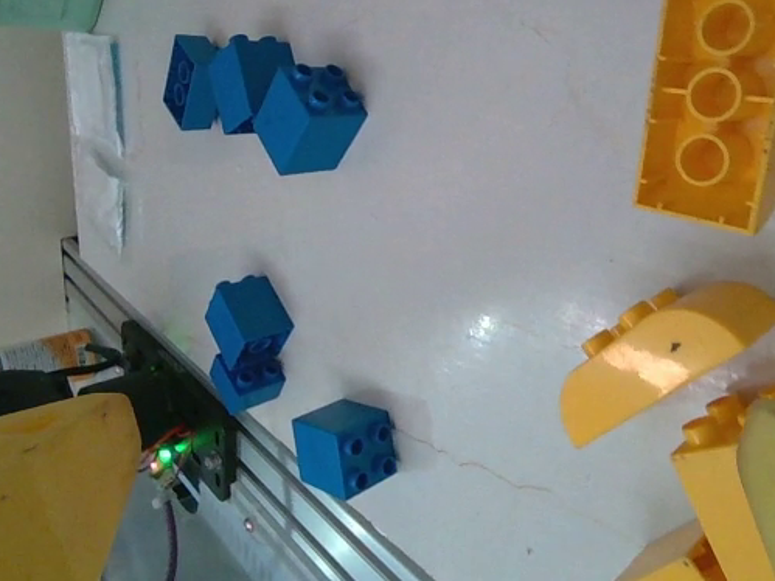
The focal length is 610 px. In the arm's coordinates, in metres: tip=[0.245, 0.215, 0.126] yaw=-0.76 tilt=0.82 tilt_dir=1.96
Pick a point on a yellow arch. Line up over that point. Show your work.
Yellow arch: at (667, 354)
Where the gripper would land: (676, 303)
Gap right in the picture ~ -0.001 m
Gap up in the picture ~ -0.013 m
Picture right, in the arm's axes = (cos(yaw), sin(yaw)) = (cos(-0.76), sin(-0.76)) = (0.725, -0.689)
Picture up, in the arm's axes = (-sin(yaw), cos(yaw)) = (0.689, 0.725)
Move = gap right * picture right + gap up * picture up = -0.001 * (0.725, -0.689) + (-0.013) * (0.689, 0.725) = (-0.010, -0.009) m
Goal = tip + move = (0.245, 0.215) + (-0.010, -0.009) = (0.235, 0.206) m
Length of the move = sqrt((-0.010)**2 + (-0.009)**2) = 0.013 m
Lined up before the move (within 0.02 m)? 0.013 < 0.02, so yes
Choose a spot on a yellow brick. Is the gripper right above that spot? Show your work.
Yellow brick: at (727, 92)
Where the gripper would land: (676, 303)
Gap right in the picture ~ 0.003 m
Gap up in the picture ~ 0.053 m
Picture right, in the arm's axes = (cos(yaw), sin(yaw)) = (cos(-0.76), sin(-0.76)) = (0.725, -0.689)
Picture up, in the arm's axes = (-sin(yaw), cos(yaw)) = (0.689, 0.725)
Move = gap right * picture right + gap up * picture up = 0.003 * (0.725, -0.689) + 0.053 * (0.689, 0.725) = (0.039, 0.036) m
Goal = tip + move = (0.245, 0.215) + (0.039, 0.036) = (0.284, 0.251) m
Length of the move = sqrt(0.039**2 + 0.036**2) = 0.053 m
Lined up (within 0.02 m)? 0.053 >= 0.02, so no
